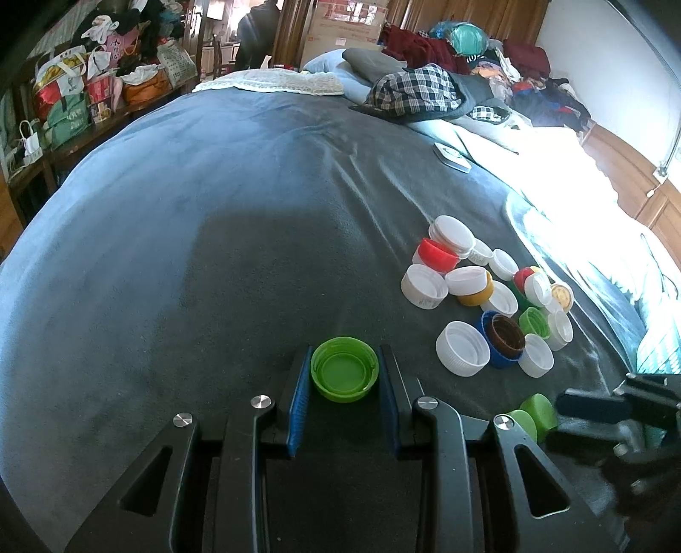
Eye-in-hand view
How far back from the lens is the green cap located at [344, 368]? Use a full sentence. The distance between the lens and the green cap located at [344, 368] is 11.3 centimeters.
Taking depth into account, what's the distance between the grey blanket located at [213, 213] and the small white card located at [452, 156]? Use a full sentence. The distance separating the grey blanket located at [213, 213] and the small white card located at [452, 156] is roughly 41.4 centimeters.
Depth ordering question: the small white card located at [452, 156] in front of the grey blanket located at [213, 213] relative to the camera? No.
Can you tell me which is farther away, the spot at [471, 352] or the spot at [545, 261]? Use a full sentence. When the spot at [471, 352] and the spot at [545, 261] are compared by camera distance, the farther is the spot at [545, 261].
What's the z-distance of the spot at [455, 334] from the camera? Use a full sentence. Measured from the camera, the spot at [455, 334] is 13.1 centimeters away.
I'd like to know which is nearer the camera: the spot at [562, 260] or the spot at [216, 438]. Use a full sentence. Out of the spot at [562, 260] and the spot at [216, 438], closest to the camera is the spot at [216, 438].
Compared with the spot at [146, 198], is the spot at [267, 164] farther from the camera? Yes.
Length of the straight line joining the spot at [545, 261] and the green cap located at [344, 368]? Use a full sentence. Measured point to point, the spot at [545, 261] and the green cap located at [344, 368] are 31.5 centimeters apart.
